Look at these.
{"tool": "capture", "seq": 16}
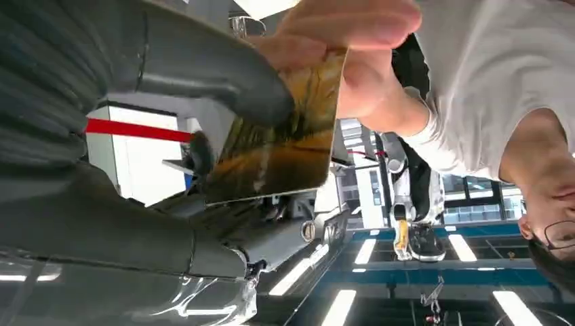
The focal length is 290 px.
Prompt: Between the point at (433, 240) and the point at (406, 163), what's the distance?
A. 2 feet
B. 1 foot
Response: A

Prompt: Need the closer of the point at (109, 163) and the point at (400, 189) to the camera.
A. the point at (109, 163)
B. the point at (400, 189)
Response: B

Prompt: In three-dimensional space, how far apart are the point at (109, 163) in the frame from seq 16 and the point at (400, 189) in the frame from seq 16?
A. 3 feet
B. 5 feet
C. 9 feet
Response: C

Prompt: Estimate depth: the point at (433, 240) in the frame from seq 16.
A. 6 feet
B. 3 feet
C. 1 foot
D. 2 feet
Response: A

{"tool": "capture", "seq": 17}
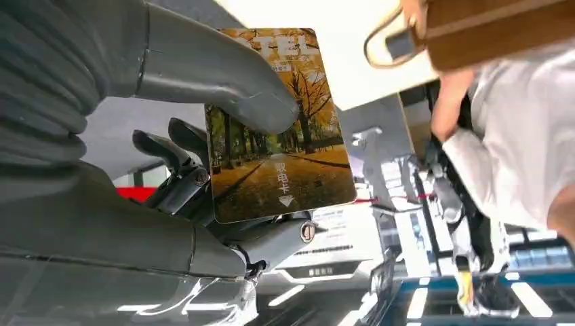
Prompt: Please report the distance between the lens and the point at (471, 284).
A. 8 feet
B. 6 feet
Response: B

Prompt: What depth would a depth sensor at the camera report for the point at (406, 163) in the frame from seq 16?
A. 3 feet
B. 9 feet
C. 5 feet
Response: C

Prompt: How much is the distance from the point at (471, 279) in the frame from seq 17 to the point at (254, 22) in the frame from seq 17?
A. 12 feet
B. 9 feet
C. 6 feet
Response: C

